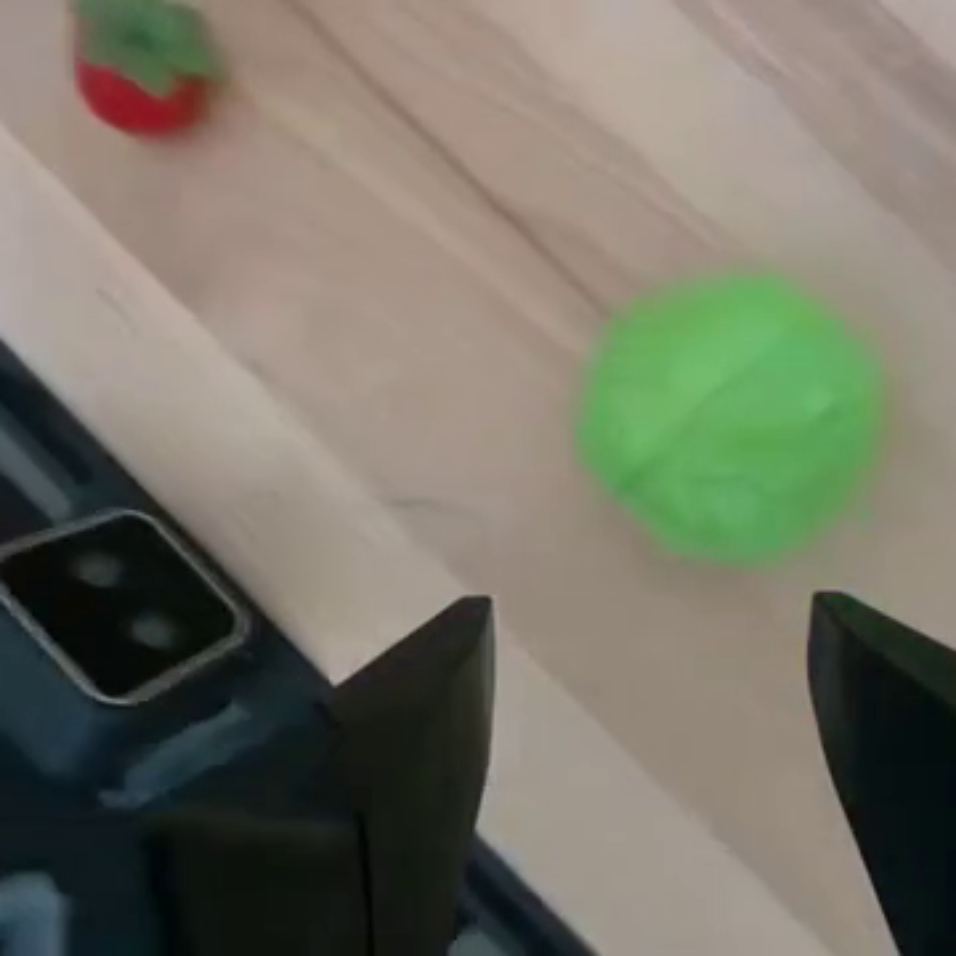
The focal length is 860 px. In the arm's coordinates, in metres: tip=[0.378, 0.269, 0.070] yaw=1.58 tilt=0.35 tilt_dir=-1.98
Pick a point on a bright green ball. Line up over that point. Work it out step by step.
Bright green ball: at (731, 415)
Where the gripper would land: (696, 554)
Error right in the picture ~ 0.005 m
Error up in the picture ~ 0.024 m
Picture right, in the arm's axes = (cos(yaw), sin(yaw)) = (cos(1.58), sin(1.58)) = (-0.009, 1.000)
Picture up, in the arm's axes = (-sin(yaw), cos(yaw)) = (-1.000, -0.009)
Move = error right * picture right + error up * picture up = 0.005 * (-0.009, 1.000) + 0.024 * (-1.000, -0.009) = (-0.024, 0.005) m
Goal = tip + move = (0.378, 0.269) + (-0.024, 0.005) = (0.354, 0.274) m
Length of the move = sqrt((-0.024)**2 + 0.005**2) = 0.025 m
Lined up before moving (within 0.02 m)? 0.025 >= 0.02, so no
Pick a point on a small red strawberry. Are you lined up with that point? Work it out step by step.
Small red strawberry: at (147, 65)
Where the gripper would land: (696, 554)
Error right in the picture ~ -0.120 m
Error up in the picture ~ 0.087 m
Picture right, in the arm's axes = (cos(yaw), sin(yaw)) = (cos(1.58), sin(1.58)) = (-0.009, 1.000)
Picture up, in the arm's axes = (-sin(yaw), cos(yaw)) = (-1.000, -0.009)
Move = error right * picture right + error up * picture up = -0.120 * (-0.009, 1.000) + 0.087 * (-1.000, -0.009) = (-0.086, -0.121) m
Goal = tip + move = (0.378, 0.269) + (-0.086, -0.121) = (0.292, 0.148) m
Length of the move = sqrt((-0.086)**2 + (-0.121)**2) = 0.148 m
Lined up (within 0.02 m)? 0.148 >= 0.02, so no
